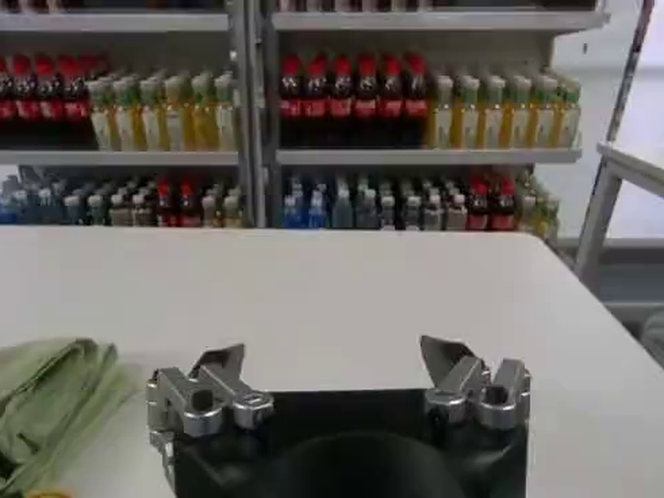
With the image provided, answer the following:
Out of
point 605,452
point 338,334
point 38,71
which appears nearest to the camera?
point 605,452

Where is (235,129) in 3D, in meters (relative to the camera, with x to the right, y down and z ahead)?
(-0.281, -0.348, 1.308)

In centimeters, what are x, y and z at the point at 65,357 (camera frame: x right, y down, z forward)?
(-21.0, 8.6, 34.5)

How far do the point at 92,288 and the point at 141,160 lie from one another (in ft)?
3.025

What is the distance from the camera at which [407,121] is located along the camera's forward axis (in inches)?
51.98

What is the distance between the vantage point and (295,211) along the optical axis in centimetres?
139.6

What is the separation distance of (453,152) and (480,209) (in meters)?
0.204

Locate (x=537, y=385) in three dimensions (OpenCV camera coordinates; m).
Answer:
(0.175, 0.115, 0.380)

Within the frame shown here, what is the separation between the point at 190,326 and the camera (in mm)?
445

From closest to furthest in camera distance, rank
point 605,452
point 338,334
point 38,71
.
point 605,452 → point 338,334 → point 38,71

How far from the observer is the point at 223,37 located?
1460 millimetres

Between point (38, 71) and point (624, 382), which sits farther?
point (38, 71)

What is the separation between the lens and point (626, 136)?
77.01 inches

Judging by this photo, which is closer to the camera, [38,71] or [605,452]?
[605,452]

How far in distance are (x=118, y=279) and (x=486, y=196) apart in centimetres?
115.8

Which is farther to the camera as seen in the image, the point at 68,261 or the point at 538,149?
the point at 538,149

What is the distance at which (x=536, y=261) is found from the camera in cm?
58.5

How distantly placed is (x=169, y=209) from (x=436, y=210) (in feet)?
2.715

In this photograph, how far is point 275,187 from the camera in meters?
1.345

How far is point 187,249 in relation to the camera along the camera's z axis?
597 millimetres

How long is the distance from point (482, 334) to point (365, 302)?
0.405 ft

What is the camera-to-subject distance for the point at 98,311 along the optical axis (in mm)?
464

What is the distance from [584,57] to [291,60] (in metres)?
1.145
